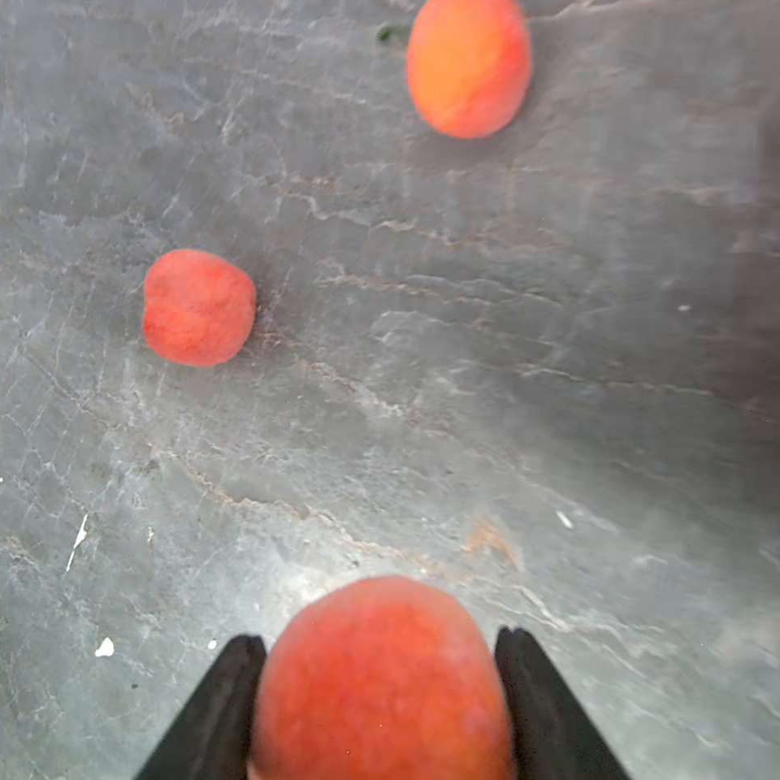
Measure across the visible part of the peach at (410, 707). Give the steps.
True size ≈ 3.5 cm
Endpoints: (255, 707), (506, 707)
Size in pixels = 506 − 255 = 251 px
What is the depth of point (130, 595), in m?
0.234
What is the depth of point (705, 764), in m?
0.154
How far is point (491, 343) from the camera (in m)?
0.189
